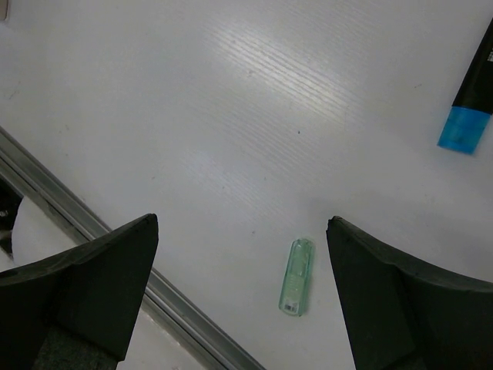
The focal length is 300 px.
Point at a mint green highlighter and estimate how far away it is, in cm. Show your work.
Position in the image: (293, 300)
Opposite edges: (291, 315), (301, 239)
Size in the image = sqrt((301 - 291)^2 + (315 - 239)^2) = 77 px
True size ≈ 8.3 cm
Depth = focal length * true size / size in the image = 300 * 8.3 / 77 = 32.3 cm
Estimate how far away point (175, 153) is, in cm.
35.8
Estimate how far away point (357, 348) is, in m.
0.10
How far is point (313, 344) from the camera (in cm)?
32.7
